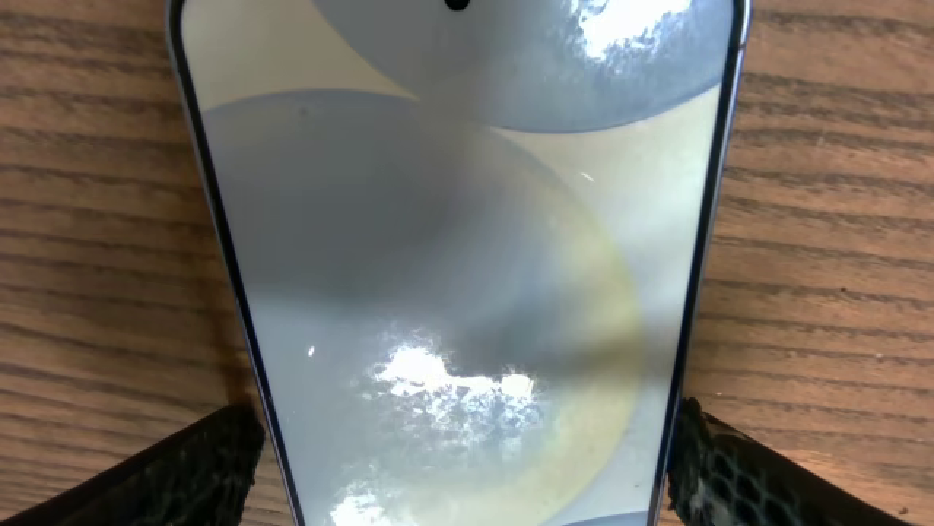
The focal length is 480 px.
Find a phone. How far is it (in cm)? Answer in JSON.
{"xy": [461, 148], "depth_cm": 7.2}
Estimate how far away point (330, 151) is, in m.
0.072
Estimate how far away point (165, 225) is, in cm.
7.9
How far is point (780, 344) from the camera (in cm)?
9.4
